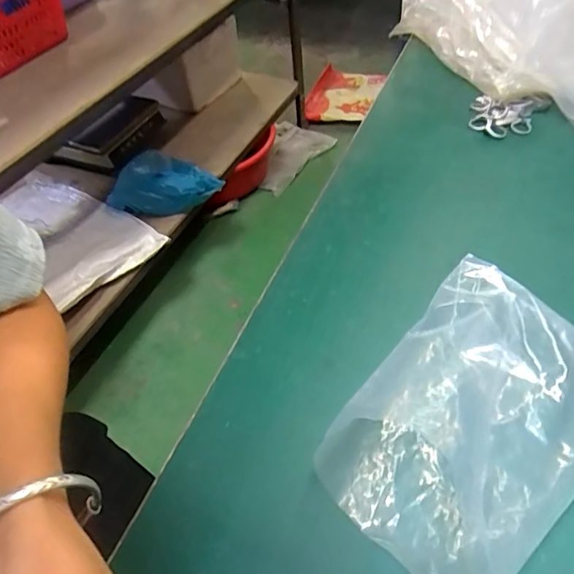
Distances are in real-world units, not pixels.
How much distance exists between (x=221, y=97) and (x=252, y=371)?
4.943 feet

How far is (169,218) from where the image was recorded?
123.5cm

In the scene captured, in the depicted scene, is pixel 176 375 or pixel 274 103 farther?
pixel 274 103

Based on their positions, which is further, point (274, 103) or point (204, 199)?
point (274, 103)

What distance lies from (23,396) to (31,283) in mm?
84

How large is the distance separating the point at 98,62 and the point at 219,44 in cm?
71.5

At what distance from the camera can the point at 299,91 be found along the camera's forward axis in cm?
177.4

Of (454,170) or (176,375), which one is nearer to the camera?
(454,170)

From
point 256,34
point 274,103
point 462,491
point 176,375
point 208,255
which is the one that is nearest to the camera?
point 462,491

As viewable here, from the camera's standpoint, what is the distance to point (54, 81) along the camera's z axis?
1040 mm

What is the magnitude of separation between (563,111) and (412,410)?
0.382m

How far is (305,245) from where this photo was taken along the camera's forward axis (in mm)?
405

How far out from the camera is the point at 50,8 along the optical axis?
1.063m

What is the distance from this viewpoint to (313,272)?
0.386m

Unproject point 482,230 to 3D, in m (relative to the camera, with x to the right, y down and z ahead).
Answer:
(0.170, -0.049, 0.415)

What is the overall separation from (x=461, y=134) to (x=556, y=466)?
339mm

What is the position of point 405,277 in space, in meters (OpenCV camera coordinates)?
(0.095, -0.007, 0.381)

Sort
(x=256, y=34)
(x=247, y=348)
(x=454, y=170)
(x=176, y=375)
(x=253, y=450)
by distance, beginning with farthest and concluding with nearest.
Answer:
1. (x=256, y=34)
2. (x=176, y=375)
3. (x=454, y=170)
4. (x=247, y=348)
5. (x=253, y=450)

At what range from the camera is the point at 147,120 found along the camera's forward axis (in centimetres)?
152.3

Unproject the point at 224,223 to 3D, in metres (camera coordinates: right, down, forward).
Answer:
(-0.196, -0.199, 1.502)

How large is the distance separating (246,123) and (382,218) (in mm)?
1299

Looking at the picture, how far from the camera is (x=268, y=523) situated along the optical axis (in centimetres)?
26.3

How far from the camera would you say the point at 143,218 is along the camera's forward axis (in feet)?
4.066
